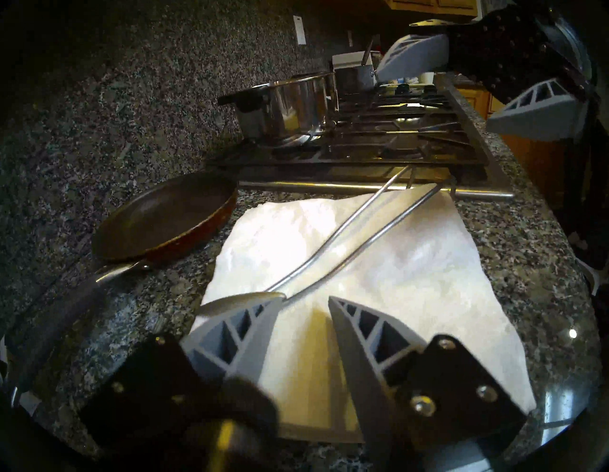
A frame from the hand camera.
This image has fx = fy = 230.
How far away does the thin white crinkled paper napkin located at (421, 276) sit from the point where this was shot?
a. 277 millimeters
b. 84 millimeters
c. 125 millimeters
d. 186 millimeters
c.
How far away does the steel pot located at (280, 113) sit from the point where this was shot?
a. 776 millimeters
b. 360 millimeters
b.
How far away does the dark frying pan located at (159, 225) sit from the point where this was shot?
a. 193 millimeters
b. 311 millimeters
b.
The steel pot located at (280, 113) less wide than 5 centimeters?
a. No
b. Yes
a.
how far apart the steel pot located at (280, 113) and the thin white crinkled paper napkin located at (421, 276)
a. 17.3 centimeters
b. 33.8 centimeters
b.
